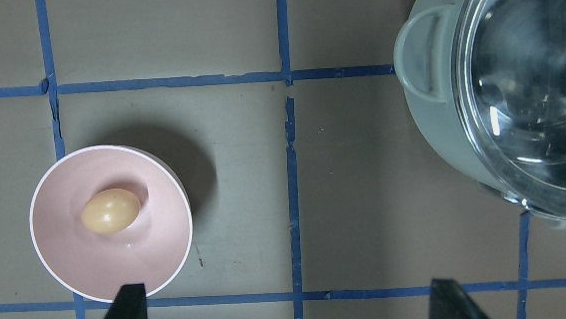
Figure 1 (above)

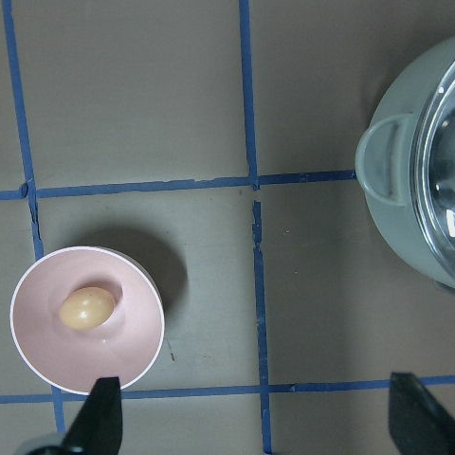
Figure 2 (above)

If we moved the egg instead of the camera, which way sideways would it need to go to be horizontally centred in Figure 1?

right

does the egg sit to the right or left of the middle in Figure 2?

left

